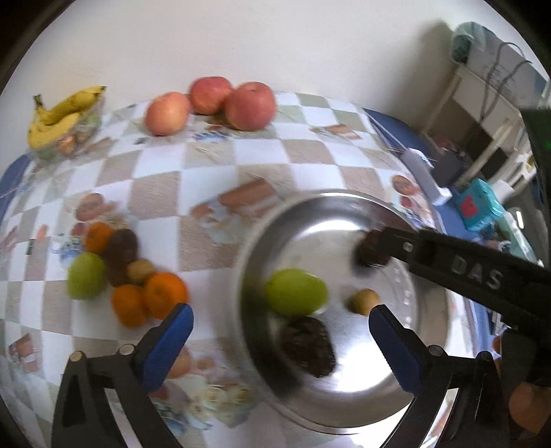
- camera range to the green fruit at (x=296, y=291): 0.15 m
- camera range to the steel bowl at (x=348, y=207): 0.22 m
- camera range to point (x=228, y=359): 0.15 m
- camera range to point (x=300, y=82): 0.36 m
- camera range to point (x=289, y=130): 0.30 m
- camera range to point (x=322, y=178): 0.25 m
